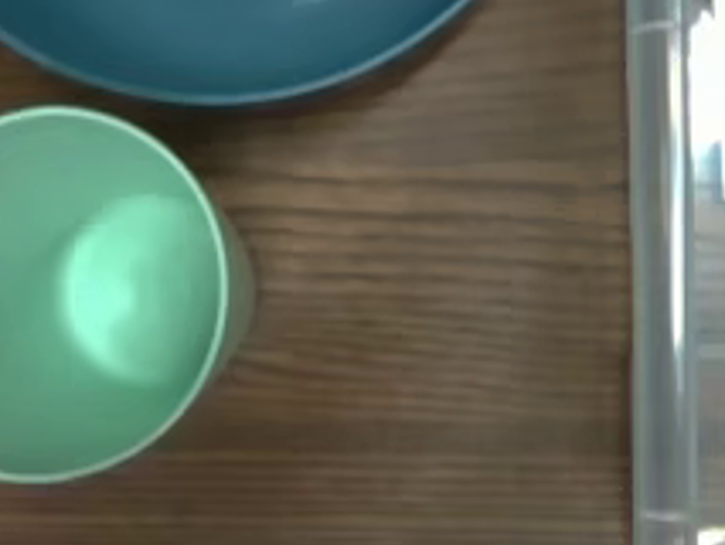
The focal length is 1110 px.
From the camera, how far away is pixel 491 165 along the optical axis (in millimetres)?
313

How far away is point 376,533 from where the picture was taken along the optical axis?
1.038 ft

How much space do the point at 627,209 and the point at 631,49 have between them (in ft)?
0.148

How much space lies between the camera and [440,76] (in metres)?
0.315

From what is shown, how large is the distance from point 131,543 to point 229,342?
100 mm

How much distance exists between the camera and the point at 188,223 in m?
0.319

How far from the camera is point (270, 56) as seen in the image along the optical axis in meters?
0.311

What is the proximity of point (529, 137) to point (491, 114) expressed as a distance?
1.3 centimetres

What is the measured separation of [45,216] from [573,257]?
0.464 ft

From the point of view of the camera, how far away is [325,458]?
0.318 metres

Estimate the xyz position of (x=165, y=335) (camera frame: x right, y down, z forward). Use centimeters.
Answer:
(-5.3, 1.7, 32.0)

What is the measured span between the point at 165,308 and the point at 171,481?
1.92 inches

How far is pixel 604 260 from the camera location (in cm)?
30.9

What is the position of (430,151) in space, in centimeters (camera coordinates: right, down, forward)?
(2.0, -3.4, 31.5)

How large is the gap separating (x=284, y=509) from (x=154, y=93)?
127mm

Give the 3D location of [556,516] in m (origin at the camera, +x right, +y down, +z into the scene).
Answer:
(0.056, 0.069, 0.311)

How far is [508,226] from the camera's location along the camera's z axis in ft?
1.025

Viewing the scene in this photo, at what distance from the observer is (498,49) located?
313 millimetres
